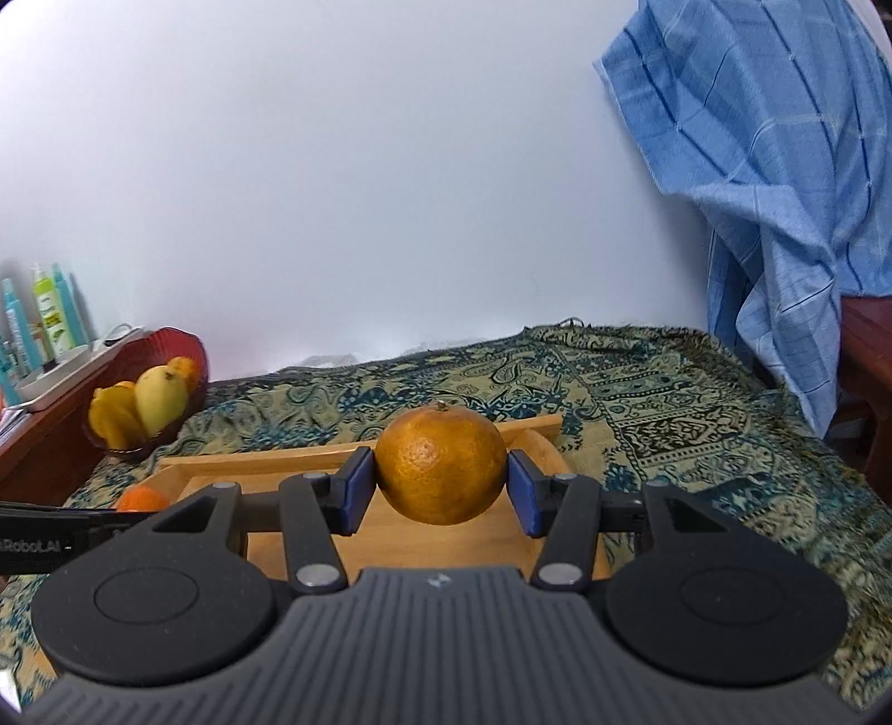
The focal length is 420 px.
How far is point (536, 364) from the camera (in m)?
0.46
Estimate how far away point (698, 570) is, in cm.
5.1
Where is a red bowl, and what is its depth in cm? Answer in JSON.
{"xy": [156, 348], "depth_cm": 53.5}
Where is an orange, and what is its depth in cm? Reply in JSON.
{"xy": [441, 459], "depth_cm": 12.7}
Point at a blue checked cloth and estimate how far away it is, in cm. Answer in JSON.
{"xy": [754, 109], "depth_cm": 32.1}
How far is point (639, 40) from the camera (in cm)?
39.9
